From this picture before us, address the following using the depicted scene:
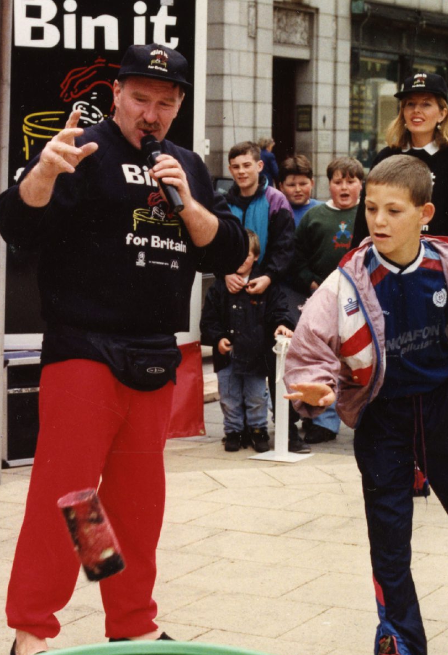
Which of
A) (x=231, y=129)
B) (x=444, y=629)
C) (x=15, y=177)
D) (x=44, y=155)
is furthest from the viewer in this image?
(x=231, y=129)

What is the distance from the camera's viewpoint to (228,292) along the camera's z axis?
844 cm

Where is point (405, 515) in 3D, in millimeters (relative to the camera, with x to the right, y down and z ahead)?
(556, 574, 4494)

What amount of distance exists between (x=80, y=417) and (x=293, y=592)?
66.4 inches

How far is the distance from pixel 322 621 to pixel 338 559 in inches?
34.0

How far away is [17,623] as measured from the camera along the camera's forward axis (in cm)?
432

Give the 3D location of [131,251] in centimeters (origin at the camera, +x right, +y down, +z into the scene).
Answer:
(-27, -22, 427)

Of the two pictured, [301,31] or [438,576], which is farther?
[301,31]

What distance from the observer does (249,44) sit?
2215 centimetres

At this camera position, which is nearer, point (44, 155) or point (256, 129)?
point (44, 155)

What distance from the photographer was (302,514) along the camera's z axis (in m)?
6.89

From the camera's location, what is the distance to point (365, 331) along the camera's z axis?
4.36 meters

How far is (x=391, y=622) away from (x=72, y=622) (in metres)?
1.30

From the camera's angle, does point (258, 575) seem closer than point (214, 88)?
Yes

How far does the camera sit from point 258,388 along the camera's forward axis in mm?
8413

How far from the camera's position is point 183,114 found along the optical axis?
8.55 m

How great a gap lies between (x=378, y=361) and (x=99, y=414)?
0.84 metres

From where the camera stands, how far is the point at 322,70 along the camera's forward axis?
80.4 ft

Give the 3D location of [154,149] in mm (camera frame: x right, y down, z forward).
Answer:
(-198, -507, 4245)

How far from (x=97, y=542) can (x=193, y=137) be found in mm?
6044

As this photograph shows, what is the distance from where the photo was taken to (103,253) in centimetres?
425

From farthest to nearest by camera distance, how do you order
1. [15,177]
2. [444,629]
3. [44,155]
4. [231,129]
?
[231,129]
[15,177]
[444,629]
[44,155]

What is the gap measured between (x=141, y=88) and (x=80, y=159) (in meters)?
0.47
